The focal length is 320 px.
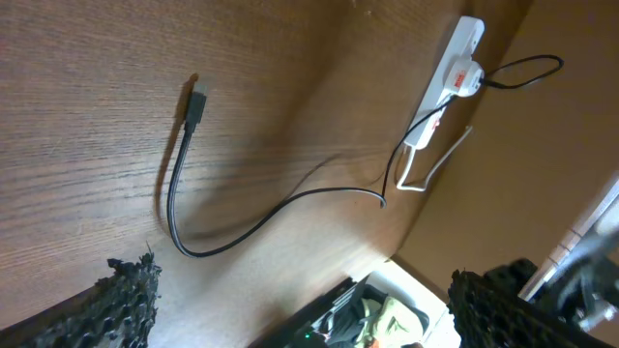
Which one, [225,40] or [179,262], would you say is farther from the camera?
[179,262]

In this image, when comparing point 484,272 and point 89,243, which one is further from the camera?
point 484,272

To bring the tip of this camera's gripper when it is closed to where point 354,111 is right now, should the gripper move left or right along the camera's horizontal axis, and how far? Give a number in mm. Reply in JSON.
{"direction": "right", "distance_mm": 52}

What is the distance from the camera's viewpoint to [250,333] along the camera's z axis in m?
0.453

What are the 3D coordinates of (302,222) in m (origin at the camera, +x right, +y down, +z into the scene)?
(-0.010, 0.062, 0.401)

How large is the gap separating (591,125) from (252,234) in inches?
30.46

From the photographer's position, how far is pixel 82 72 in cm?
15.3

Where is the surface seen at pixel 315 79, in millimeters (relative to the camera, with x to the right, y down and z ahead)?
(5, -86, 285)

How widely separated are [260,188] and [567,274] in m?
0.267

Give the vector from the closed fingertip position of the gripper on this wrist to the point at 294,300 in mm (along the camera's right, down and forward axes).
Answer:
(-24, 173, 419)

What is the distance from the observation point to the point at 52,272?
0.623ft

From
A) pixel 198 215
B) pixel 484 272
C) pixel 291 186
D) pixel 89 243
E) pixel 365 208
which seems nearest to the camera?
pixel 89 243

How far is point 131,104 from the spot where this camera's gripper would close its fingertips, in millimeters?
149

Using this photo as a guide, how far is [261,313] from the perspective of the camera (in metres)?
0.443

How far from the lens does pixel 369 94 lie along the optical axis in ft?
1.210

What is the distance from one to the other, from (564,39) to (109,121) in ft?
3.010

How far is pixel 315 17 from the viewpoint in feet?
0.817

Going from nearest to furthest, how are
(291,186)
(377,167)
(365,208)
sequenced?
(291,186)
(377,167)
(365,208)

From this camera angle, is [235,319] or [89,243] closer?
[89,243]

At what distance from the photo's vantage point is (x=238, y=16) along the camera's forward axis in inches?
7.86

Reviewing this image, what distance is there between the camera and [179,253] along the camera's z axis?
0.264 m

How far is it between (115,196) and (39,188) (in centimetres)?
4.0

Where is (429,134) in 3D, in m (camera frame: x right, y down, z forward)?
(0.207, -0.068, 0.539)

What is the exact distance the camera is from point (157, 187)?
8.51 inches

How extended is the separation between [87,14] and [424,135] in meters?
0.479

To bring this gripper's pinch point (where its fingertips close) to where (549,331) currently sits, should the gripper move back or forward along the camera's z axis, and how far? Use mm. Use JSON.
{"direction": "back", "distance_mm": 34}

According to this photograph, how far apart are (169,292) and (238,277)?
8.7 centimetres
